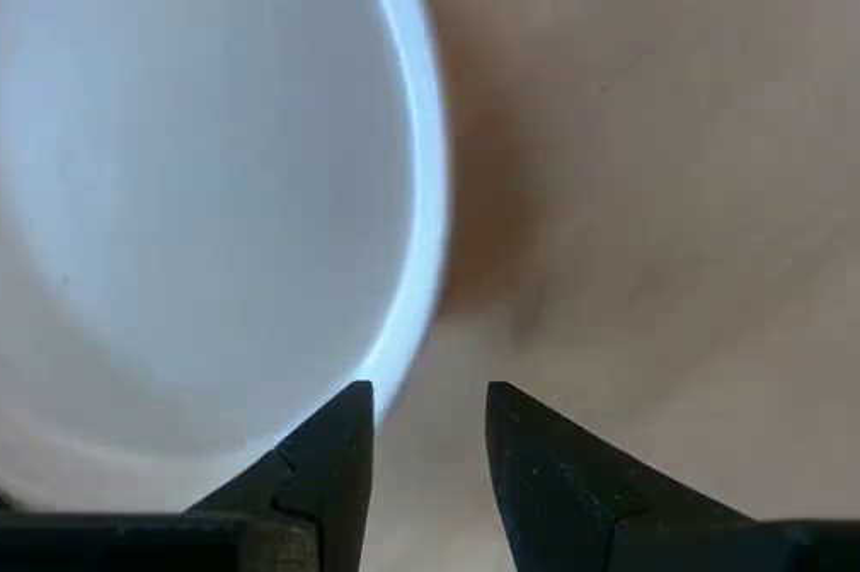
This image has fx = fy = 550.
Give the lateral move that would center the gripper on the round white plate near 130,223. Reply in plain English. 3.0 inches to the left to line up with the round white plate near 130,223.
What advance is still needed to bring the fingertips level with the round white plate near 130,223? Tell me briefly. 1.6 inches from the fingertips.
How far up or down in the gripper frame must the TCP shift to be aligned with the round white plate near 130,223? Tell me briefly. Approximately 1.1 inches up.
